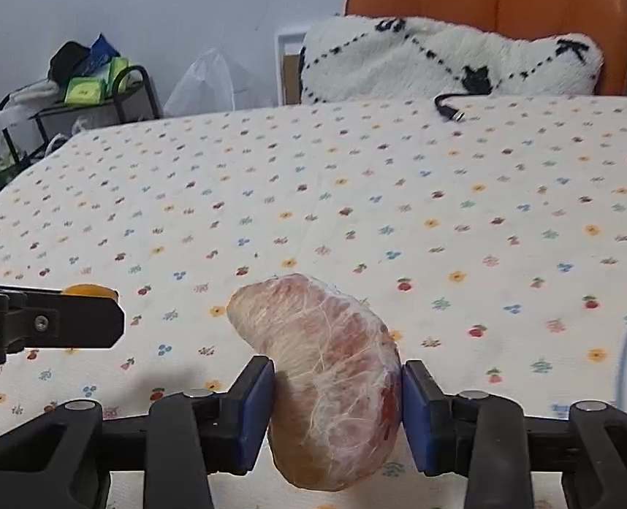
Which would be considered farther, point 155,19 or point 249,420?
point 155,19

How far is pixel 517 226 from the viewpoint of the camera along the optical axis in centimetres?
28.1

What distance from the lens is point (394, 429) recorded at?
0.132 meters

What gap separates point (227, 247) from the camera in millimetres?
313

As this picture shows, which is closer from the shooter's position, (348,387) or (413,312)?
(348,387)

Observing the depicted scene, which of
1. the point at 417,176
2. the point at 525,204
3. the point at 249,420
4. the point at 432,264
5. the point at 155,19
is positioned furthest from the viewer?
the point at 155,19

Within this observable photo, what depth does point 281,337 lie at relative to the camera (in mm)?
159

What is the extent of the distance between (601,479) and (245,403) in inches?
2.77

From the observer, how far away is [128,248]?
13.03 inches

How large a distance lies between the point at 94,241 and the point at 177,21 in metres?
1.576

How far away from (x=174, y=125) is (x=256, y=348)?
1.268 ft

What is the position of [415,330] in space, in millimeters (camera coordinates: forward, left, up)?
(234, -44, -33)

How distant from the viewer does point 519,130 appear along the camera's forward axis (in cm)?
37.4

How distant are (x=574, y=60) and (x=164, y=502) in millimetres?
732

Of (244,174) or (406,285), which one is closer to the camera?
(406,285)

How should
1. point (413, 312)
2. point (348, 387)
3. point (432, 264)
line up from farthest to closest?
point (432, 264) > point (413, 312) > point (348, 387)

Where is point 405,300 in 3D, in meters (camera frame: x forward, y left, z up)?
(0.250, -0.042, -0.021)

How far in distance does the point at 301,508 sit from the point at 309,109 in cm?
36.4

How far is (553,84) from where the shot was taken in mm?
647

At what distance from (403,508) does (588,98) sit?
1.240ft

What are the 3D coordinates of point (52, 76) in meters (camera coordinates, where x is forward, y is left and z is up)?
(1.755, 0.955, 0.638)

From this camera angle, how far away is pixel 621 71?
62.2cm

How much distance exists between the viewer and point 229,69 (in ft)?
5.023
